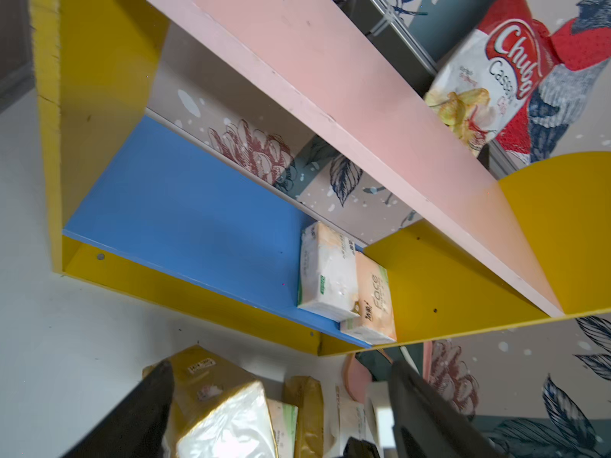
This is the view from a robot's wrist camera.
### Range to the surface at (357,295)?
Around 42.8 cm.

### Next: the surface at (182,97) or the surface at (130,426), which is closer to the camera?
The surface at (130,426) is closer to the camera.

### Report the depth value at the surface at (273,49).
Looks like 13.1 cm.

